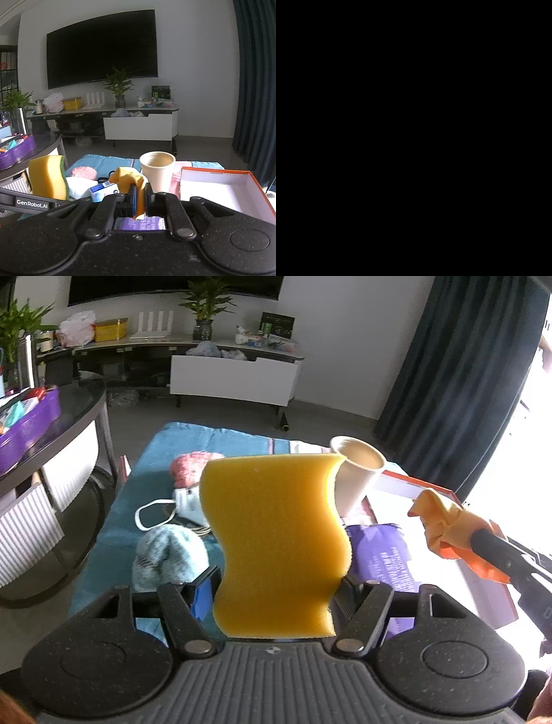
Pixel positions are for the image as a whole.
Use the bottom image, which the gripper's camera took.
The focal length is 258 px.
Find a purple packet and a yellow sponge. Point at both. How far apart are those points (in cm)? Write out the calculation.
Purple packet: pixel (383, 555), depth ~ 24.7 cm
Yellow sponge: pixel (276, 537), depth ~ 10.8 cm
Gap in the image plane ~ 11.6 cm
Depth gap = 24.7 - 10.8 = 13.9 cm
Straight-line distance = sqrt(gap in the image plane**2 + depth gap**2) = sqrt(11.6**2 + 13.9**2) = 18.1 cm
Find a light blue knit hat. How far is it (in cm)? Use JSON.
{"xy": [169, 555], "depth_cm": 21.7}
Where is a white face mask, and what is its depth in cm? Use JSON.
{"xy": [188, 504], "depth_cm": 24.7}
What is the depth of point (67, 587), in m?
0.515
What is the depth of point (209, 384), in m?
1.064
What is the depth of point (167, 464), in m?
0.392
